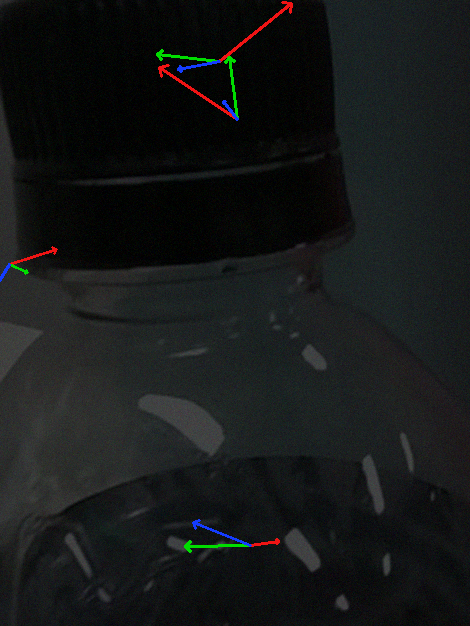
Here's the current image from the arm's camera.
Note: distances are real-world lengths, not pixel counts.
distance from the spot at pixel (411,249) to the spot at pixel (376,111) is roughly 1.5 inches
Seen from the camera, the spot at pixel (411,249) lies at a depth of 8.6 inches.
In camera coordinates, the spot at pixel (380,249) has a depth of 8.6 inches.
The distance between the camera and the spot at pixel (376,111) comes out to 8.1 inches.
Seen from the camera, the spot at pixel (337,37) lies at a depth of 7.9 inches.
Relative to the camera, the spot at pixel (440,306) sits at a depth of 9.0 inches.
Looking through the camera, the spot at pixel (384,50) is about 8.0 inches away.
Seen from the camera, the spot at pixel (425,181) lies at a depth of 8.5 inches.
